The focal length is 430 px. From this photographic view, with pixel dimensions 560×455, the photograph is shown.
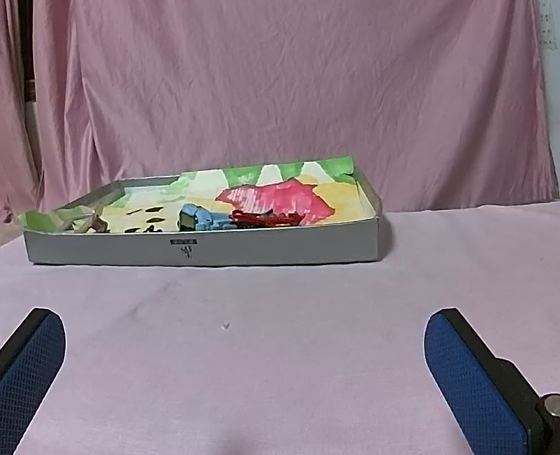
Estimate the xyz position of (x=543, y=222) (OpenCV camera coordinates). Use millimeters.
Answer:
(280, 1, 393)

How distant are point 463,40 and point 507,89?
0.19m

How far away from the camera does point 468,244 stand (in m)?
0.37

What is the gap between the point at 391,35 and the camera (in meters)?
1.09

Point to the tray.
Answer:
(196,254)

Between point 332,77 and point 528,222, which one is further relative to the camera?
point 332,77

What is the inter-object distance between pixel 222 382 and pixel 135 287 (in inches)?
5.77

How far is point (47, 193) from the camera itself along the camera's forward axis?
4.082ft

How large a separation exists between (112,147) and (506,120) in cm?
113.9

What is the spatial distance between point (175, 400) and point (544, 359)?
20.2 centimetres

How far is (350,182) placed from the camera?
0.55 meters

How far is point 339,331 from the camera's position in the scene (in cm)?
26.0

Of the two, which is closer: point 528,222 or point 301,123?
point 528,222

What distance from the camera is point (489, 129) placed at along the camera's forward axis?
1.11 meters

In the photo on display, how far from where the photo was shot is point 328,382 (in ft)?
0.70

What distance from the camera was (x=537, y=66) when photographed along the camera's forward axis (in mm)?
1056

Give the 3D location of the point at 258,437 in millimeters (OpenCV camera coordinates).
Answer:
(-8, 96, 179)

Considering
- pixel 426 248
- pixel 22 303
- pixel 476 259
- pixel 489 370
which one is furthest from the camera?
pixel 426 248
